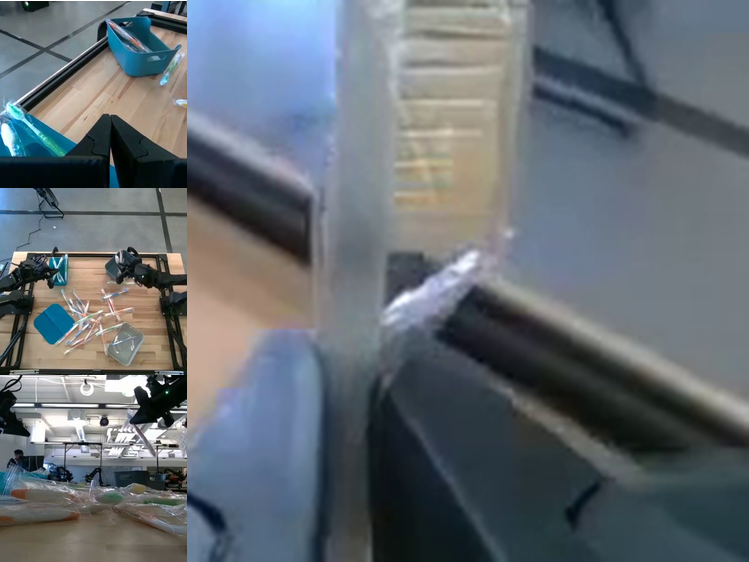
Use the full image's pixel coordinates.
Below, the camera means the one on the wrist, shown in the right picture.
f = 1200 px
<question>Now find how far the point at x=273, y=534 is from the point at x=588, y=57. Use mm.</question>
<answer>2062</answer>
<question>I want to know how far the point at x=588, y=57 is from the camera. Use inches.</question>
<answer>81.9</answer>
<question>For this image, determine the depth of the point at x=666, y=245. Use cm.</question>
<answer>176.8</answer>
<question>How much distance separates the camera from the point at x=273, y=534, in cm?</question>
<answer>6.8</answer>
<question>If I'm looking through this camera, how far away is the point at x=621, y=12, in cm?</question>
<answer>181.6</answer>
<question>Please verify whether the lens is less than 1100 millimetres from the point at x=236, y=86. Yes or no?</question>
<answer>No.</answer>
